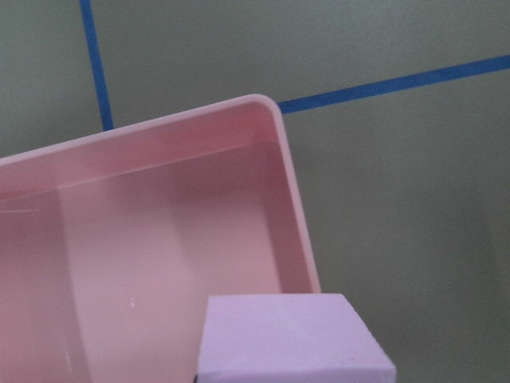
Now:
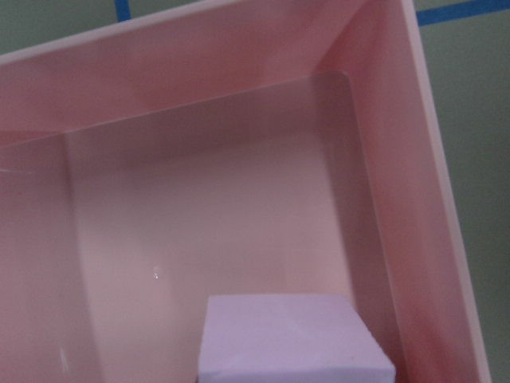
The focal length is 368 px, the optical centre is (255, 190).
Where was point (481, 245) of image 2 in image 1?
[416, 274]
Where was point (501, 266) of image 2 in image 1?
[433, 292]
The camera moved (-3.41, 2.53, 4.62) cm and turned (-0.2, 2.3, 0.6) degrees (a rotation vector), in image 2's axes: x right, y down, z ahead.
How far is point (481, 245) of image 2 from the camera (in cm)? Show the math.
Match in image 1: (416, 274)
Lens distortion: small
With the camera's turn undone = (416, 274) rotated by (0.2, -2.3, -0.6) degrees = (399, 270)
Disparity in x = 399 − 481 = -82 px
Pixels from centre = 399 − 255 = 144 px
Depth = (focal length × move right − pixels from centre × move ahead) / disparity = (368 × (-3.41) − 144 × 4.62) / (-82) = (-1254.88 − 665.28) / (-82) = -1920.16 / (-82) = 23.4 cm
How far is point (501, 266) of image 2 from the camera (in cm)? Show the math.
Match in image 1: (433, 292)
Lens distortion: small
With the camera's turn undone = (433, 292) rotated by (0.2, -2.3, -0.6) degrees = (416, 287)
Disparity in x = 416 − 501 = -85 px
Pixels from centre = 416 − 255 = 161 px
Depth = (focal length × move right − pixels from centre × move ahead) / disparity = (368 × (-3.41) − 161 × 4.62) / (-85) = (-1254.88 − 743.82) / (-85) = -1998.7 / (-85) = 23.5 cm
